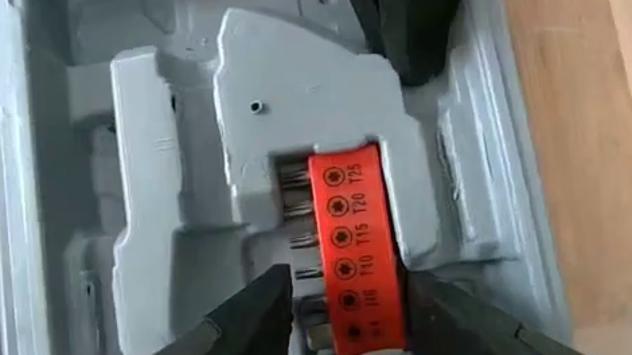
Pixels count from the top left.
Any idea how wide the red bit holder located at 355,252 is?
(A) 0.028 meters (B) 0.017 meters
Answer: (B)
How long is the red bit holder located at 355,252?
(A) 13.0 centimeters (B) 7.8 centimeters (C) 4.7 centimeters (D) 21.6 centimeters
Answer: (C)
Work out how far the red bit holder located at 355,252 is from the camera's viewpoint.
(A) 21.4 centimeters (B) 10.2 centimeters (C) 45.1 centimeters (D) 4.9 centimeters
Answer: (B)
